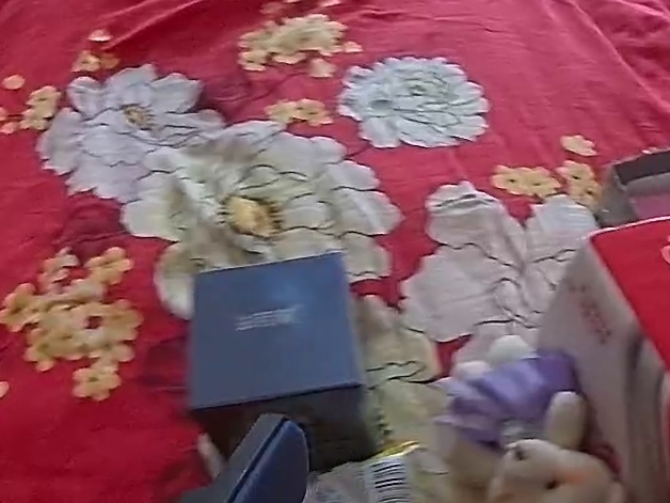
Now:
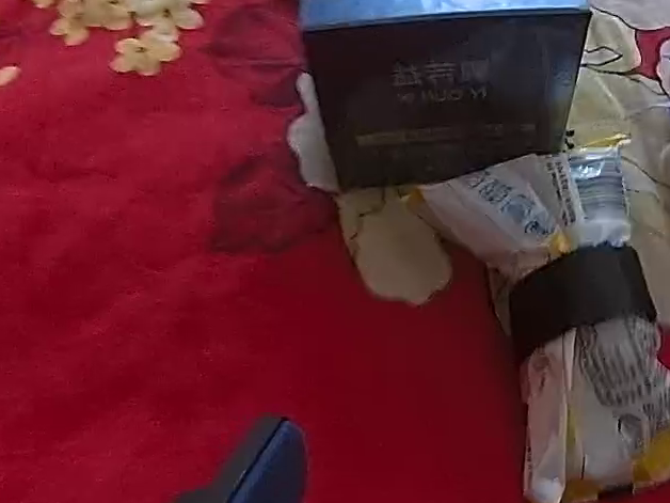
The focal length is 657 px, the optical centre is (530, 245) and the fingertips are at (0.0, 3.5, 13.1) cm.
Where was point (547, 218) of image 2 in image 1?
out of view
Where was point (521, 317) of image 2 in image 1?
out of view
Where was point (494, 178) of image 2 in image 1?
[323, 484]
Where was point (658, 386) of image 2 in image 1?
out of view
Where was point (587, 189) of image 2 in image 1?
[382, 488]
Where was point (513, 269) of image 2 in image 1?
out of view
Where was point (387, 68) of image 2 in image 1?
[248, 417]
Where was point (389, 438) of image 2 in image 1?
out of view
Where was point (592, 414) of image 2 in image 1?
out of view
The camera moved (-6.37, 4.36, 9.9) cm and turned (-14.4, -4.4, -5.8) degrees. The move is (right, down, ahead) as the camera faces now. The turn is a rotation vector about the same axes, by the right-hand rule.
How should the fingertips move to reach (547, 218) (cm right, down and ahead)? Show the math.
Same point in image 1: out of view, so can't triangulate
Depth ≈ 17.2 cm
Right of the camera = (x - centre x) * depth / focal length = (547 - 530) * 17.2 / 657 = 0.4 cm
Down from the camera = (y - centre y) * depth / focal length = (218 - 245) * 17.2 / 657 = -0.7 cm
From the fingertips = (right, down, depth) - fingertips = (0.4, -0.7, 17.2) - (0.0, 3.5, 13.1) = (0.4, -4.2, 4.1) cm
Between the fingers? no
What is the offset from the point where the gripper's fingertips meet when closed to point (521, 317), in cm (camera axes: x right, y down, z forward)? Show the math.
Same point in image 1: out of view, so can't triangulate
Depth ≈ 17.2 cm
Right of the camera = (x - centre x) * depth / focal length = (521 - 530) * 17.2 / 657 = -0.2 cm
Down from the camera = (y - centre y) * depth / focal length = (317 - 245) * 17.2 / 657 = 1.9 cm
From the fingertips = (right, down, depth) - fingertips = (-0.2, 1.9, 17.2) - (0.0, 3.5, 13.1) = (-0.2, -1.6, 4.1) cm
Between the fingers? no
